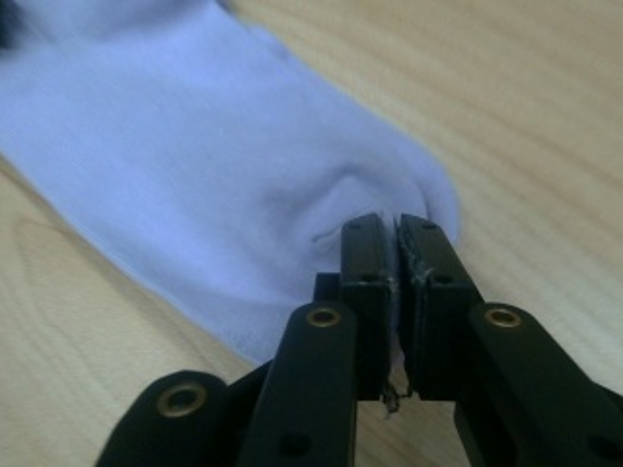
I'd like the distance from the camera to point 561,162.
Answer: That's 12.6 cm.
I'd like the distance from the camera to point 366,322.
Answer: That's 7.4 cm.
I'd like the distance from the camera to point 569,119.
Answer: That's 13.1 cm.
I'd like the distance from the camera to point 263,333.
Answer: That's 9.5 cm.
